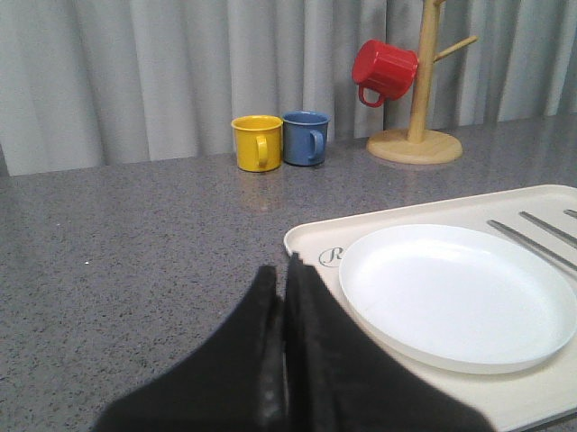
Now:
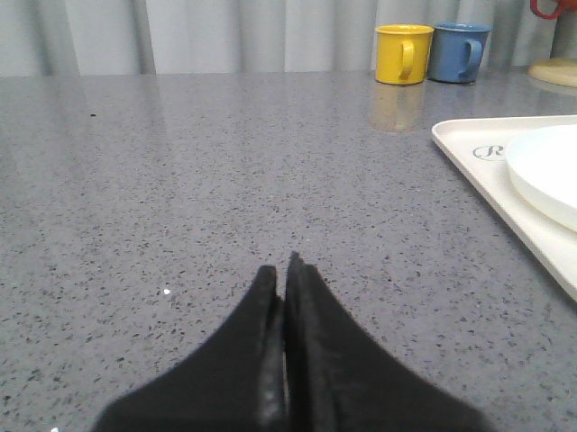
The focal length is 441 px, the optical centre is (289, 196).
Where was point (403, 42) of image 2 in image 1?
[257, 137]
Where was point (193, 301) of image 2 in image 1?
out of view
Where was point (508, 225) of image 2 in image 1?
hidden
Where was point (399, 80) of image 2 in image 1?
[259, 168]
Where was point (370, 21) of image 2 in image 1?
[227, 110]
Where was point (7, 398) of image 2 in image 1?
out of view
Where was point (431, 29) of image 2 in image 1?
[280, 122]
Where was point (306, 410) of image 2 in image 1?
on the gripper
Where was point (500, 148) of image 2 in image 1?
[341, 250]
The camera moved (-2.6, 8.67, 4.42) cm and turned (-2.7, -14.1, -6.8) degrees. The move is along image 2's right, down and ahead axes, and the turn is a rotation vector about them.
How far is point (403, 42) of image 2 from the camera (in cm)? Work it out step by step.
Same point in image 1: (257, 137)
Lens distortion: small
Corrected for the turn = (257, 137) rotated by (2.7, 14.1, 6.8) degrees = (375, 118)
Disparity in y = 118 − 42 = 76 px
Pixels from centre = 118 − 196 = -78 px
Depth = (focal length × move down − pixels from centre × move ahead) ÷ disparity = (441 × 8.67 − (-78) × 4.42) ÷ 76 = (3823.47 − (-344.76)) ÷ 76 = 4168.23 ÷ 76 = 54.8 cm
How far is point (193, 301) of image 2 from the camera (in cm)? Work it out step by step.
Same point in image 1: out of view, so can't triangulate
Depth ≈ 21.4 cm
